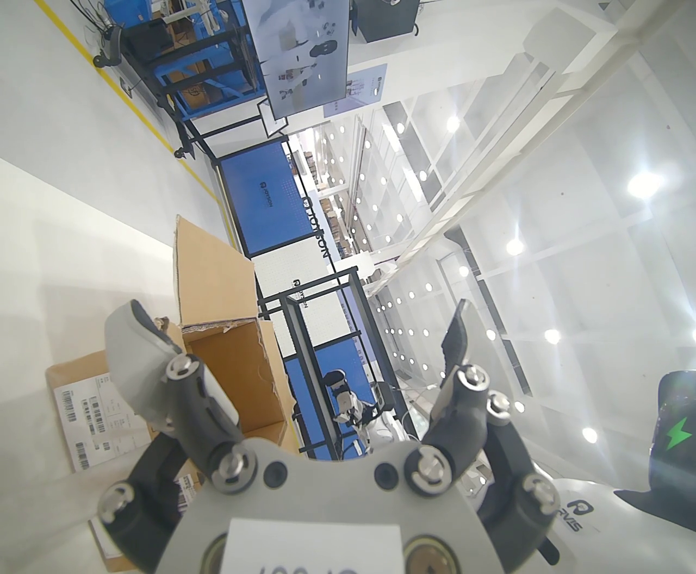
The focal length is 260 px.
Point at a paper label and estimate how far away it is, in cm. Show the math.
Location: (102, 429)
Endpoints: (90, 377), (113, 458)
Span in pixels = √((113 - 90)² + (458 - 377)²) = 84 px
Real span ≈ 8.6 cm
Depth = focal length · real span / span in pixels = 260 · 8.6 / 84 = 26.6 cm
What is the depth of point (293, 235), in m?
3.48
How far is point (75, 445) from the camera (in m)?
0.25
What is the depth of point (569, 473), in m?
3.94
